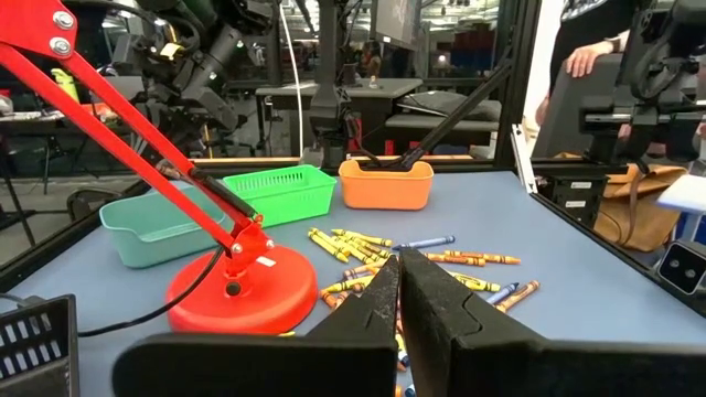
**How far into the scene is the point at (483, 234), counting from the camera?
a: 315 mm
b: 509 mm
c: 824 mm
d: 1334 mm**
b

**How far is the point at (129, 300) from me, looking through this camera?
a: 252 mm
b: 120 mm
c: 364 mm
d: 174 mm**
c

**Figure out whether the point at (534, 288) or the point at (365, 336) is nearer the camera.
a: the point at (365, 336)
b: the point at (534, 288)**
a

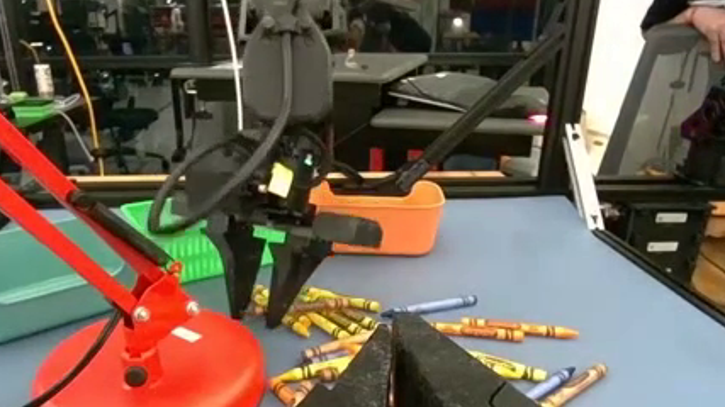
**How far into the scene is the point at (184, 365), counting from the camera?
a: 339 mm
b: 224 mm**
a

**How far is the point at (586, 277) from me, looking through this camera?
a: 183 mm
b: 974 mm
c: 320 mm
d: 558 mm**
d

**Figure out whether the point at (613, 273) or the point at (236, 241) is nearer the camera.
a: the point at (236, 241)
b: the point at (613, 273)**
a

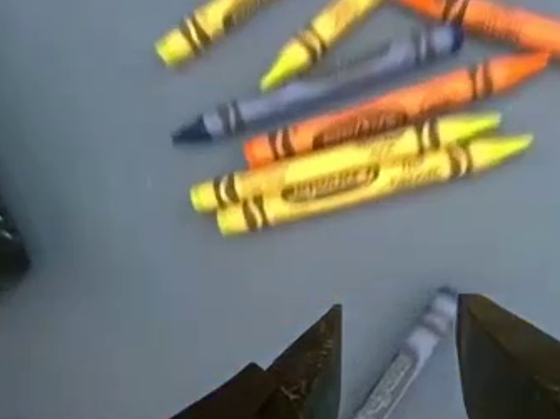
**How far into the scene is the point at (12, 52), counting from the camera?
a: 119 mm
b: 198 mm**
b

**How far is the point at (141, 50) from me, looking through this camera?
a: 99 mm
b: 53 mm
c: 186 mm
d: 28 mm**
c

**Figure out whether the point at (45, 144) or the point at (450, 252) is nearer the camera.
a: the point at (45, 144)
b: the point at (450, 252)**
b

